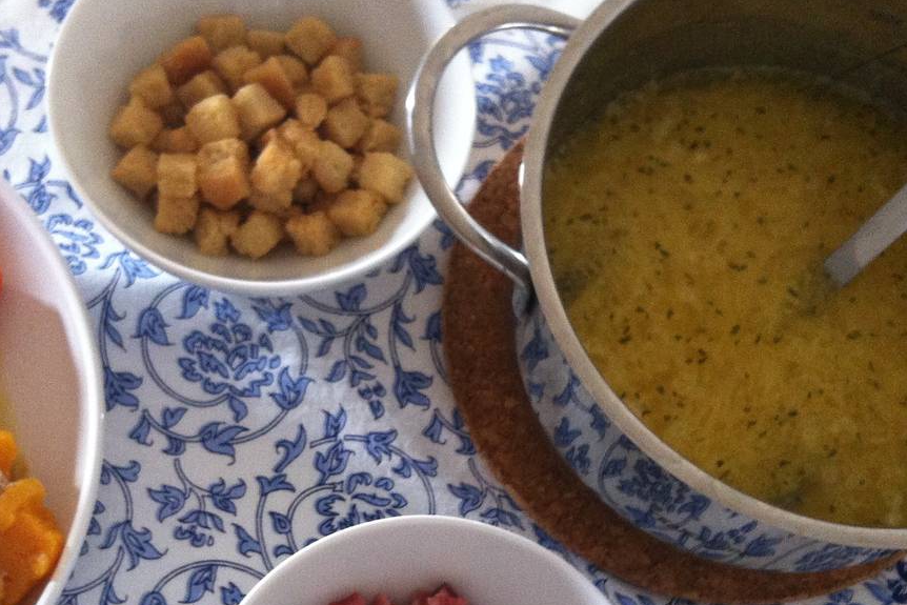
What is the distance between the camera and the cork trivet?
~42.4 centimetres
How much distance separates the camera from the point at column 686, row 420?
~39.4 centimetres
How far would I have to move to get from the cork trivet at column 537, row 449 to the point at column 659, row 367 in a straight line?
~4.6 centimetres
